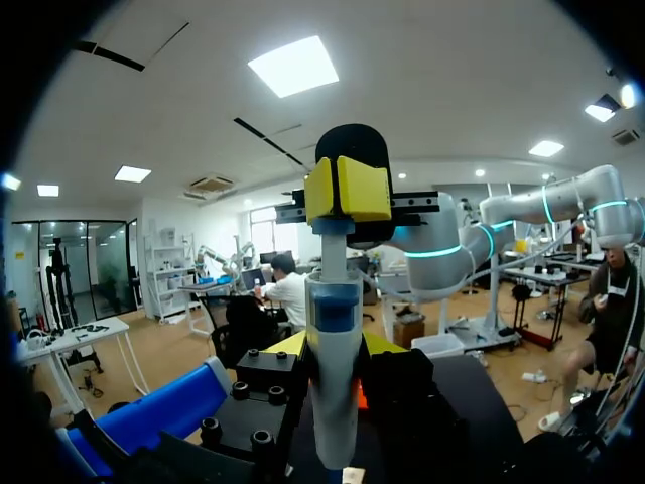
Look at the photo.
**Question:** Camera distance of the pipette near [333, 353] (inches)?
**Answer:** I'd estimate 3.6in.

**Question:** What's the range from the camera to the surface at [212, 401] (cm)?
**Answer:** The surface at [212, 401] sits about 20.3cm away.

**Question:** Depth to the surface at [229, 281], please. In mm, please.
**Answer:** Around 2957mm.

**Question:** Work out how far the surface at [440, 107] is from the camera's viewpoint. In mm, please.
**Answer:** About 1803mm from the camera.

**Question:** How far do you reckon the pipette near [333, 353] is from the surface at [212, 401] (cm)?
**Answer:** Looks like 25.3cm.

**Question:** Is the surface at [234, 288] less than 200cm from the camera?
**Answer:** no

